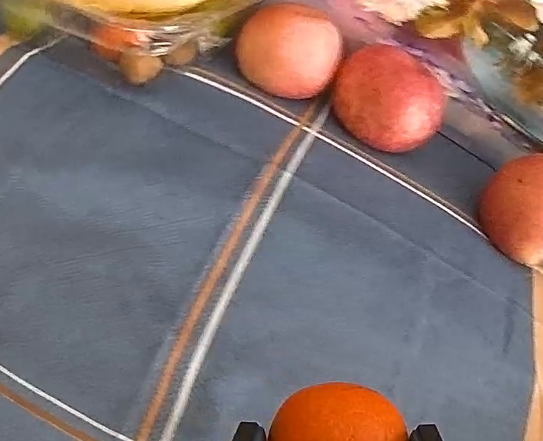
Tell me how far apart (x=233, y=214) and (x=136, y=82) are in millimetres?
113

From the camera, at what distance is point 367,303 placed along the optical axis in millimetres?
242

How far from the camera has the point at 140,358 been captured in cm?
19.2

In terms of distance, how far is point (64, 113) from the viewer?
0.26 metres

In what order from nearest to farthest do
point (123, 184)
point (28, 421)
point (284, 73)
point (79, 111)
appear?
point (28, 421) → point (123, 184) → point (79, 111) → point (284, 73)

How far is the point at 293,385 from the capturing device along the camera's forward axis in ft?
0.68

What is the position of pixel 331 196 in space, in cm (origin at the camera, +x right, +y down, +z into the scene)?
(3.5, -1.5, 27.7)

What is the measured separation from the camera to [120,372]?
18.6cm

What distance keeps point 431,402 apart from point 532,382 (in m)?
0.08

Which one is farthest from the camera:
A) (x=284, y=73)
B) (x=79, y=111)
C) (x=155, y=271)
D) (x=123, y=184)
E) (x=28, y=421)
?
(x=284, y=73)

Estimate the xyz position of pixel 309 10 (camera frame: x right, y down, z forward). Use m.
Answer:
(0.021, -0.146, 0.298)

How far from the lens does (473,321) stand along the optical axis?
0.26 m

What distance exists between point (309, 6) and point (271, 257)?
0.696ft

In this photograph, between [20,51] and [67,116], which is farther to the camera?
[20,51]

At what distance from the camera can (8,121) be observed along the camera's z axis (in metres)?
0.24

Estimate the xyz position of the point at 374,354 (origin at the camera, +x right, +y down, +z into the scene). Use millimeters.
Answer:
(52, 68, 226)

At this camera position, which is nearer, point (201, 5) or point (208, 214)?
point (208, 214)

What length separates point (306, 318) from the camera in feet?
0.75

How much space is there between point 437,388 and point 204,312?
5.09 inches

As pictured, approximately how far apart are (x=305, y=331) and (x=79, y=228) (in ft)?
0.41

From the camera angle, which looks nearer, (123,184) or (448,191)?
(123,184)

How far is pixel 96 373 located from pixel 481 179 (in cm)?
31.2

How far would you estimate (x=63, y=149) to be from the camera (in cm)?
24.1
